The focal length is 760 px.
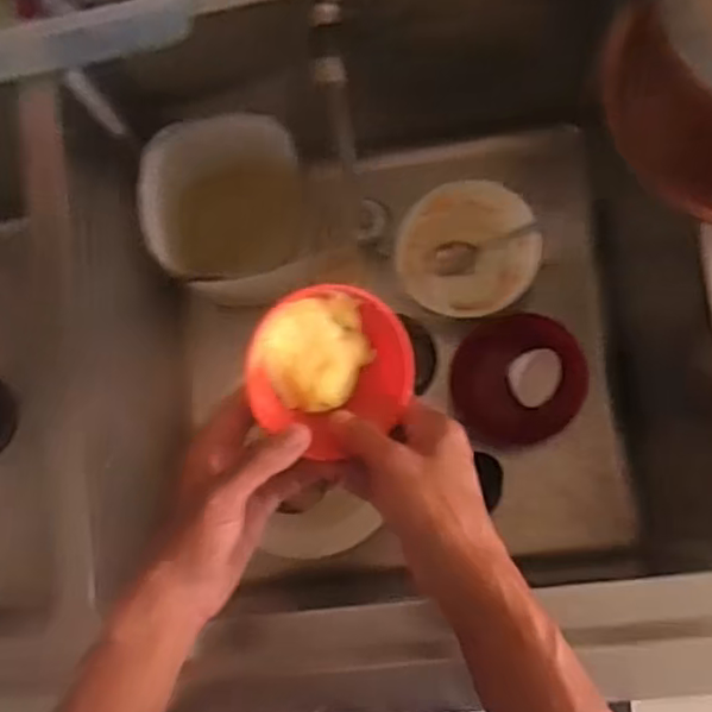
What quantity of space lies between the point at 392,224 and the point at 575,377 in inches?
10.31

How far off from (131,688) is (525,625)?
0.743 ft

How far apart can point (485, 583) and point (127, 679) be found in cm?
21.1

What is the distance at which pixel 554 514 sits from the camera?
0.92 metres

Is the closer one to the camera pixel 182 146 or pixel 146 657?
pixel 146 657

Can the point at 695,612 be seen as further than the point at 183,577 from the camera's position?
Yes

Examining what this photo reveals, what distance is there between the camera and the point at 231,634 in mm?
685

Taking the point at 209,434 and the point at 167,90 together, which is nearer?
the point at 209,434

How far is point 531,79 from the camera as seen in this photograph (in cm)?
82.1

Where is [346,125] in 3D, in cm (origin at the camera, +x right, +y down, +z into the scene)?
(-0.9, -19.1, 67.4)

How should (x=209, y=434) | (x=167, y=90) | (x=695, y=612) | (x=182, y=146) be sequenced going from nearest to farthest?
(x=209, y=434), (x=695, y=612), (x=182, y=146), (x=167, y=90)

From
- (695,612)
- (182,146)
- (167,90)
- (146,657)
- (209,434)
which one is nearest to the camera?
(146,657)

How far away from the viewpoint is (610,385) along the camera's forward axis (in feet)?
2.89

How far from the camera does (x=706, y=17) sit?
49.1cm

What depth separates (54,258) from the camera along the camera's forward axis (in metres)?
0.64

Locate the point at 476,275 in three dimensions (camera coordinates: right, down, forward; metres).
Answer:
(0.134, -0.086, 0.880)

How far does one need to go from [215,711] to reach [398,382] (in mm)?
389

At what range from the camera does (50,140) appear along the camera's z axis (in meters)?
0.67

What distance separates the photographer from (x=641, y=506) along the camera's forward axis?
85.8cm

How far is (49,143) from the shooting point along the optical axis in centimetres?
66.8

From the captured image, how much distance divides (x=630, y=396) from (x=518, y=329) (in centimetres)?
14.5

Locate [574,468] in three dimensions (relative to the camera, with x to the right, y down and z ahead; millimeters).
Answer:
(260, 138, 906)

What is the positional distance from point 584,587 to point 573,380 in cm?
24.4
